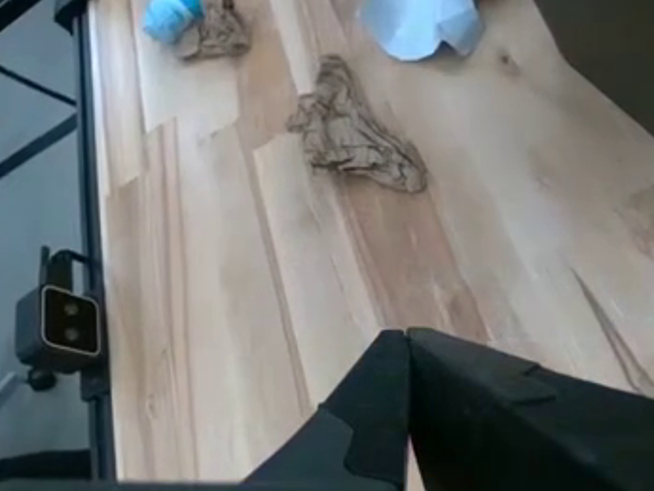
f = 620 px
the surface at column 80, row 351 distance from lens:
15.7 in
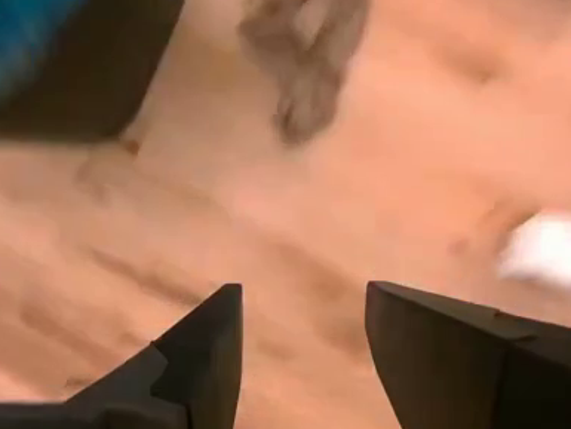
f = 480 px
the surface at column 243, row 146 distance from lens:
11.8 in
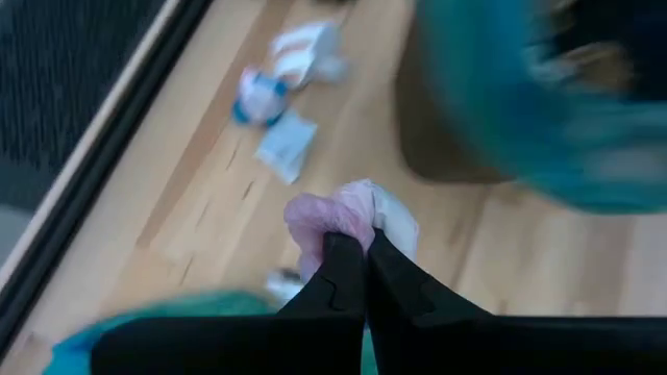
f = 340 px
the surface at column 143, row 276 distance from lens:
12.3 in
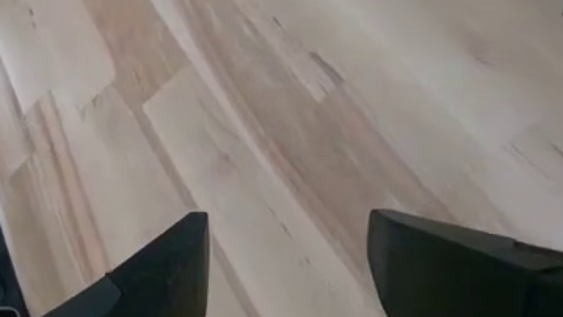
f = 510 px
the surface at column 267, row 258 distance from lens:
10.3 in
